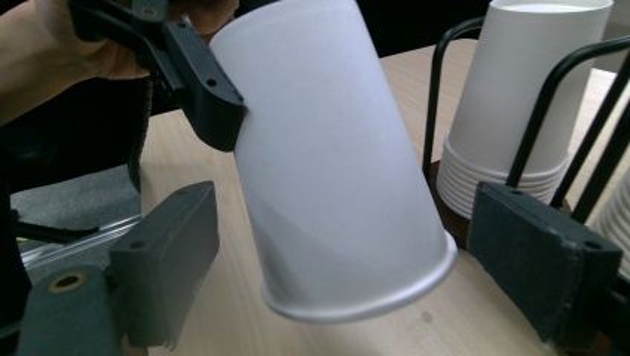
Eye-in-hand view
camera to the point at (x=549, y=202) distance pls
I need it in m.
About 0.216m.
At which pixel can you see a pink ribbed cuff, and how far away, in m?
I'd need a view that shows the pink ribbed cuff, and this one doesn't.
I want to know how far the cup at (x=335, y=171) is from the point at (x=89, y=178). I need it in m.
Somewhere around 1.826m.
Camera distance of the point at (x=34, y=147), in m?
I'd estimate 0.313m.
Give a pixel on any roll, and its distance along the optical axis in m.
I don't see the roll anywhere in the frame.
